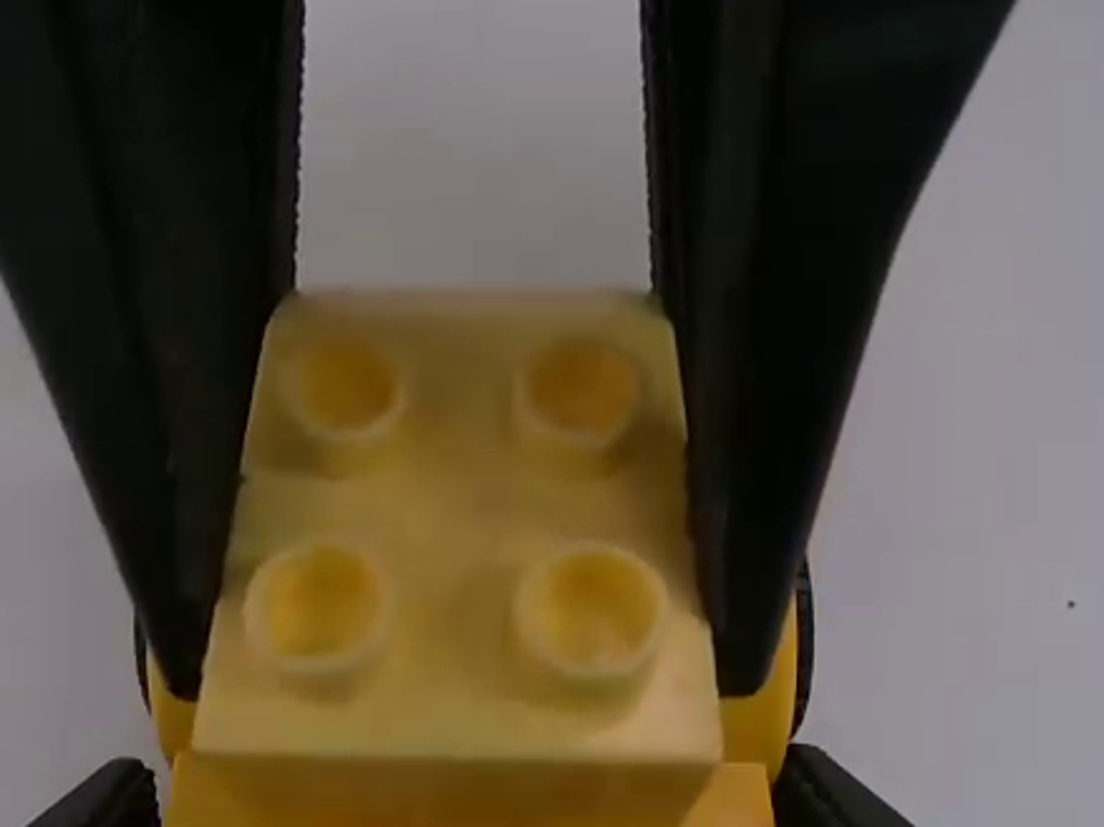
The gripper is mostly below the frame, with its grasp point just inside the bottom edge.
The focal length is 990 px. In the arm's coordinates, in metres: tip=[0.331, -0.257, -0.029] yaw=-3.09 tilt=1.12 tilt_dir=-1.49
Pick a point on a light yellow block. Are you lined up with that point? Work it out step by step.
Light yellow block: at (442, 442)
Spot straight below the gripper: (460, 810)
Error right in the image: about 0.002 m
Error up in the image: about 0.015 m
Image right, in the arm's axes = (cos(yaw), sin(yaw)) = (cos(-3.09), sin(-3.09)) = (-0.999, -0.052)
Image up, in the arm's axes = (-sin(yaw), cos(yaw)) = (0.052, -0.999)
Move = error right * image right + error up * image up = 0.002 * (-0.999, -0.052) + 0.015 * (0.052, -0.999) = (-0.001, -0.015) m
Goal = tip + move = (0.331, -0.257) + (-0.001, -0.015) = (0.330, -0.272) m
Distance to move = sqrt((-0.001)^2 + (-0.015)^2) = 0.015 m
Lined up (within 0.02 m)? 0.015 < 0.02, so yes
